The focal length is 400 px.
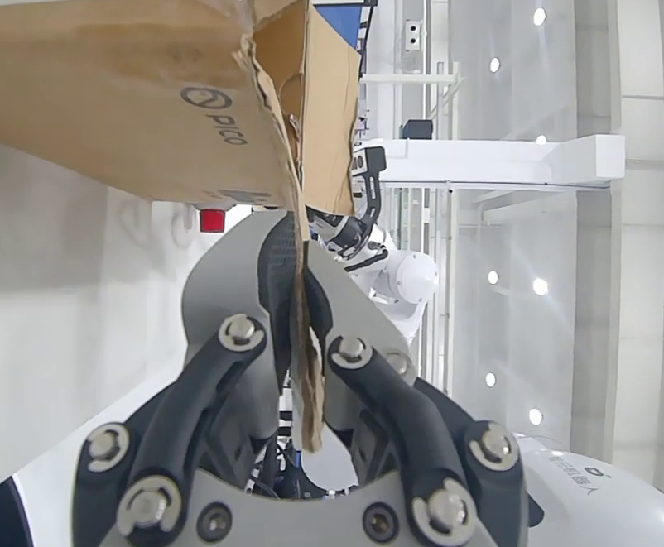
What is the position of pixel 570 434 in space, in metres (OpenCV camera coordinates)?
(3.298, 2.228, 5.754)

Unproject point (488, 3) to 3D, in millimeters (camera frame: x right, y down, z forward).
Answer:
(2477, -4272, 6013)

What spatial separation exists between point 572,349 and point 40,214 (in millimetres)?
6486

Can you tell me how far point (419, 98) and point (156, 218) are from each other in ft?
22.057

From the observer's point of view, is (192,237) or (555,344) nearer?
(192,237)

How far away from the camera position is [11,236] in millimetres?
215

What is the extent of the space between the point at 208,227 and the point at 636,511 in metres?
0.541

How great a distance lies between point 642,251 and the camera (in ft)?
15.897

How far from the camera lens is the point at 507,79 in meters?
6.022

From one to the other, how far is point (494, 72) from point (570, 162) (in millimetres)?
2132

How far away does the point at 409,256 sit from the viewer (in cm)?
56.9

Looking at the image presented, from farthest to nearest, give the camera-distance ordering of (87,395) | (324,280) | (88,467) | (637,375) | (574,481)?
(637,375)
(574,481)
(87,395)
(324,280)
(88,467)

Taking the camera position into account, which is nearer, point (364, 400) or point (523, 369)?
point (364, 400)

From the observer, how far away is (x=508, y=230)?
6.464 meters

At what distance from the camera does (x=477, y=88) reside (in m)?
6.180

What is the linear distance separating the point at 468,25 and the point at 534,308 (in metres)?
4.515

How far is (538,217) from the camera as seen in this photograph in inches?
238.17

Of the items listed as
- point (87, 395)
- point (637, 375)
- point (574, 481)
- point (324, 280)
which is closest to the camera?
point (324, 280)

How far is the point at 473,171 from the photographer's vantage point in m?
5.495

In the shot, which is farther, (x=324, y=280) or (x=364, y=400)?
(x=324, y=280)

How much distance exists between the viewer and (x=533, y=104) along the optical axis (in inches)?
220.98

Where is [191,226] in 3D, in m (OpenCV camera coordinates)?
(-0.193, -0.065, 0.529)

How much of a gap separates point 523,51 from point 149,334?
274.91 inches
